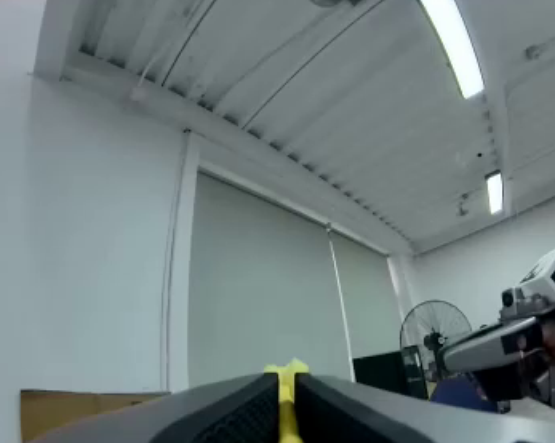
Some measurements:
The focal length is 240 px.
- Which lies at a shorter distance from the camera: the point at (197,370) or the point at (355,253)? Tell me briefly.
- The point at (197,370) is in front.
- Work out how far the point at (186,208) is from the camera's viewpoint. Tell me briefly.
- It's about 1.46 m away.
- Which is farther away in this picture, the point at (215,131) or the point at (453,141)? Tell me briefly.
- Probably the point at (453,141).
